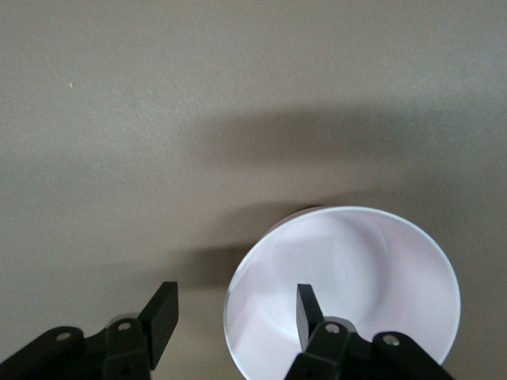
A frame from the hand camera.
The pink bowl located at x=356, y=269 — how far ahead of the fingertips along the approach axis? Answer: 2.8cm
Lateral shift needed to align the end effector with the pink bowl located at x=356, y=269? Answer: 7.3cm right
